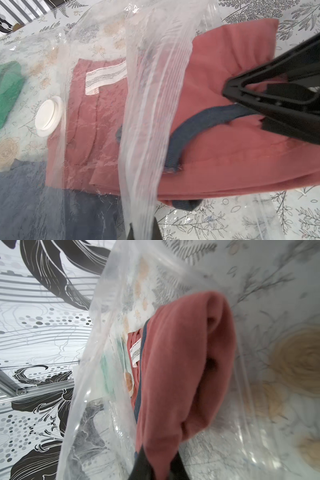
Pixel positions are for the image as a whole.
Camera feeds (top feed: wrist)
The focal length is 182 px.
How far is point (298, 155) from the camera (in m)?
0.116
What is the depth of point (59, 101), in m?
0.247
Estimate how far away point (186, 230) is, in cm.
19.3
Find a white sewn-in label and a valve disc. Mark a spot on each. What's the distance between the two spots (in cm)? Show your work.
White sewn-in label: at (105, 77), depth ~ 25.3 cm
Valve disc: at (48, 116), depth ~ 23.5 cm
Gap across the image ~ 8.8 cm
Depth gap = 25.3 - 23.5 = 1.8 cm
Straight-line distance = sqrt(gap across the image**2 + depth gap**2) = sqrt(8.8**2 + 1.8**2) = 9.0 cm
